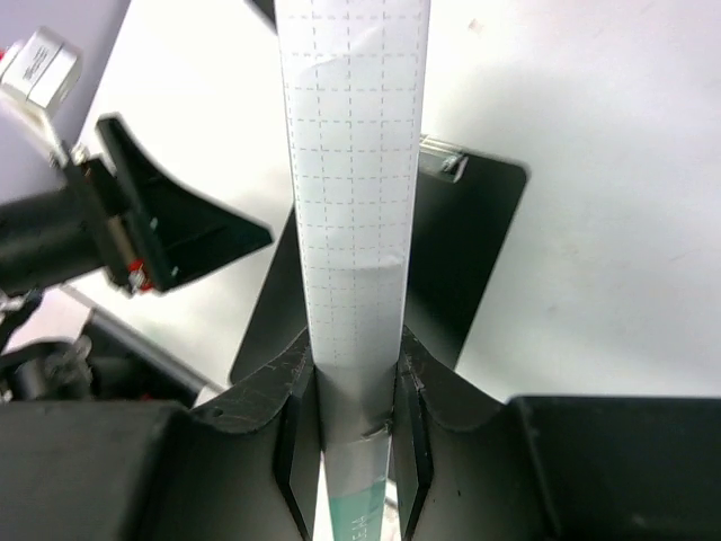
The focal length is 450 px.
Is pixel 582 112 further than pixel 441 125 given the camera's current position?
No

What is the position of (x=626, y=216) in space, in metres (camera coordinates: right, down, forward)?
(0.217, -0.042, 0.353)

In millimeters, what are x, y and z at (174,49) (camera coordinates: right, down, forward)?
(-233, -280, 561)

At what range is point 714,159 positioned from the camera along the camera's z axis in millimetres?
335

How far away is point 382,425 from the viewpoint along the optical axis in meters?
0.124

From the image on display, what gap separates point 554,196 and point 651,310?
4.59 inches

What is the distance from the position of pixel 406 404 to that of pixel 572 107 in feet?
1.233

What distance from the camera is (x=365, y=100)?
0.074 m

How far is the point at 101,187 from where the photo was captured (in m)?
0.252

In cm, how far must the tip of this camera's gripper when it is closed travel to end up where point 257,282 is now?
34.0

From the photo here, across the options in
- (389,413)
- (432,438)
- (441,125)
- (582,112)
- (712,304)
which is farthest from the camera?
(441,125)

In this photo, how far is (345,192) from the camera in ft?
0.274

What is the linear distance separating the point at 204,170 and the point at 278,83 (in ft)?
0.432

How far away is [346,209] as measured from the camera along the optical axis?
86 millimetres

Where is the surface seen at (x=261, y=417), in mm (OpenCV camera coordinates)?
(-15, 24, 70)

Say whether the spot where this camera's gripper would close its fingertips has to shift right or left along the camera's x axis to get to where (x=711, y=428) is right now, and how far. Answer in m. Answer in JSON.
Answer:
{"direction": "right", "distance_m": 0.026}

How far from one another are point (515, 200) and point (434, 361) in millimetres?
317

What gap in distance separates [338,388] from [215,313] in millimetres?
404

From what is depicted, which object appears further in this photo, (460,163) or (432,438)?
(460,163)

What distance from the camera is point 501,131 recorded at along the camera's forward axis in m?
0.397

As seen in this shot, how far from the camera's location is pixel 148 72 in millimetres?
574

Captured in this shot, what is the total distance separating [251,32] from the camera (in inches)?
20.35

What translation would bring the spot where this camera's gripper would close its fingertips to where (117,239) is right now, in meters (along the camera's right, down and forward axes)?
(-0.140, -0.038, 0.109)

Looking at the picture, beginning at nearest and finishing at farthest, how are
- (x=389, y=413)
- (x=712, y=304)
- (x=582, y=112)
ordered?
1. (x=389, y=413)
2. (x=712, y=304)
3. (x=582, y=112)

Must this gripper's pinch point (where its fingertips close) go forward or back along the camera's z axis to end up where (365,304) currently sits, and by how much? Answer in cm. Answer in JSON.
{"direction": "back", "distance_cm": 5.0}

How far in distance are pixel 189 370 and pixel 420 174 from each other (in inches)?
12.91

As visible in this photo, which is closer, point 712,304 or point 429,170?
point 712,304
